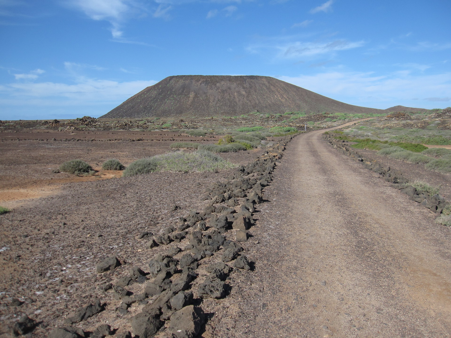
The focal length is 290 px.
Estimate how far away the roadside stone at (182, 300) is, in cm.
332.8
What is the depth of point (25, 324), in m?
2.988
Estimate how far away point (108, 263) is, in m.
4.379
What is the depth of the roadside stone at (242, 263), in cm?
432.0
